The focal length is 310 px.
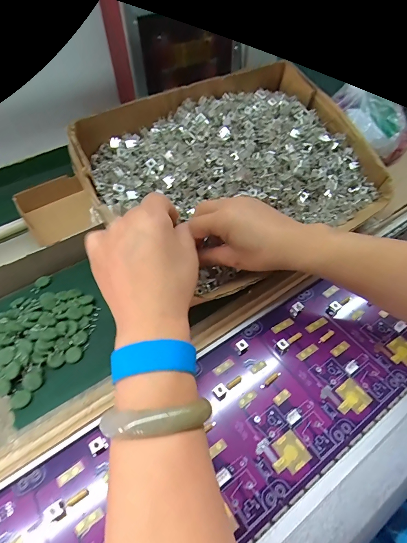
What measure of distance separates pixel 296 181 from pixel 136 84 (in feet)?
5.655

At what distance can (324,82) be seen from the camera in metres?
0.582

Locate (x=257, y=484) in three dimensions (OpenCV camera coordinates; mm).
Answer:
(46, 181, 266)

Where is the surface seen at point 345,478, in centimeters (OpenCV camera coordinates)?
(11.7, 17.0, 25.8)

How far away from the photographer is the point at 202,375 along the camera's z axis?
326 mm

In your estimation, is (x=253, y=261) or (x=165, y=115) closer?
(x=253, y=261)

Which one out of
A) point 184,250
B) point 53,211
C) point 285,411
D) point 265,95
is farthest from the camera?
point 53,211

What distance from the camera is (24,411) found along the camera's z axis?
0.294 meters

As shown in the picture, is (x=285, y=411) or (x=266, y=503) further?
(x=285, y=411)

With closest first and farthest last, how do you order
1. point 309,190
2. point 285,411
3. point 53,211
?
point 285,411 → point 309,190 → point 53,211

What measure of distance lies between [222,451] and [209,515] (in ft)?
0.387

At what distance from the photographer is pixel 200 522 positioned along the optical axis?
0.529ft

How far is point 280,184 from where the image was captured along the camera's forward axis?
40.5 cm

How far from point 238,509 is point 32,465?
0.180 m

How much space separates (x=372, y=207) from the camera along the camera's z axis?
0.413m

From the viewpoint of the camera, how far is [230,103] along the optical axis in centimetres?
44.7

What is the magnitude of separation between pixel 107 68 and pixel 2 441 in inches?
83.32

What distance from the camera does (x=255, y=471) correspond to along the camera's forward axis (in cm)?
27.2

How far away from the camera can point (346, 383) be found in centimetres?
31.9

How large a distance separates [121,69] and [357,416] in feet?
6.665

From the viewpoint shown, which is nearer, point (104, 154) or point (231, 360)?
point (231, 360)

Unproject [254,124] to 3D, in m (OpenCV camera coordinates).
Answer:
(0.070, -0.202, 0.431)

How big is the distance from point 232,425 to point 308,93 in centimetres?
47.9
